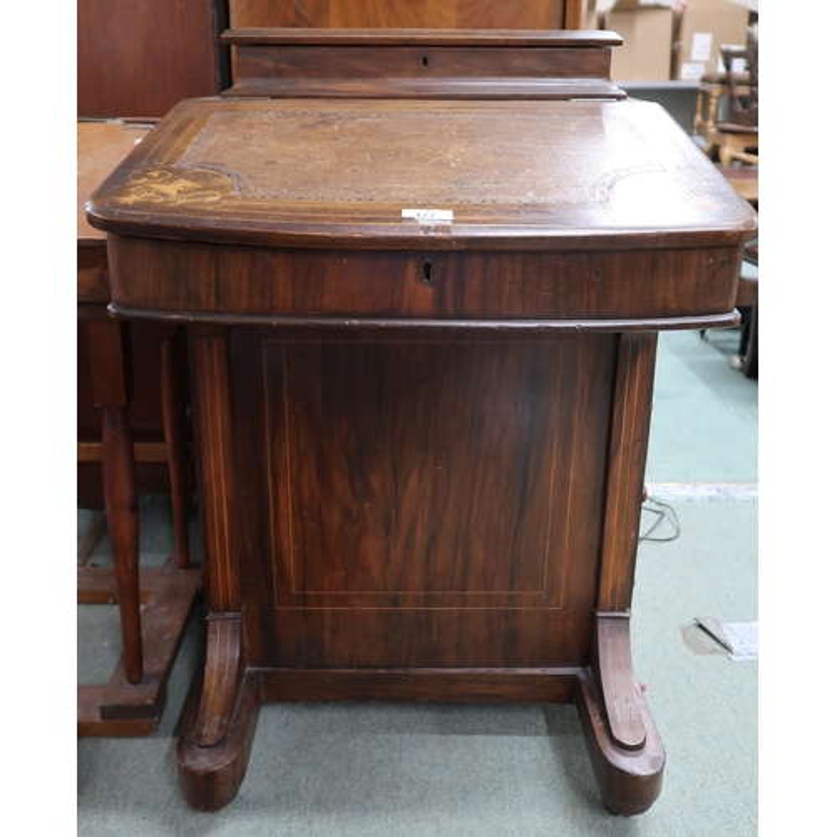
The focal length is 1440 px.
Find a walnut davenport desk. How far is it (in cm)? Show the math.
Pixel: (422, 372)
Edges: (422, 30), (429, 700)
Apparent span = sqrt((429 - 422)**2 + (700 - 30)**2) = 670 px
Physical span ~ 66.5 cm
Depth = focal length * physical span / apparent span = 1440 * 66.5 / 670 = 142.9 cm
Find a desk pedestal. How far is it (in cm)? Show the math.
Pixel: (421, 529)
Edges: (203, 523), (635, 536)
Apparent span = sqrt((635 - 203)**2 + (536 - 523)**2) = 432 px
Physical span ~ 44.4 cm
Depth = focal length * physical span / apparent span = 1440 * 44.4 / 432 = 148.0 cm
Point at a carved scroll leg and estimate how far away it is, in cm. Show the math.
Pixel: (225, 638)
Edges: (215, 330), (221, 806)
Apparent span = sqrt((221 - 215)**2 + (806 - 330)**2) = 476 px
Physical span ~ 47.8 cm
Depth = focal length * physical span / apparent span = 1440 * 47.8 / 476 = 144.6 cm
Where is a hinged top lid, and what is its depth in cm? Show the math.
Pixel: (419, 174)
Edges: (112, 174), (750, 210)
Apparent span = sqrt((750 - 112)**2 + (210 - 174)**2) = 639 px
Physical span ~ 56.0 cm
Depth = focal length * physical span / apparent span = 1440 * 56.0 / 639 = 126.2 cm
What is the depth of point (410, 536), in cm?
150.9
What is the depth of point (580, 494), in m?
1.483
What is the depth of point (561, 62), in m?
1.497
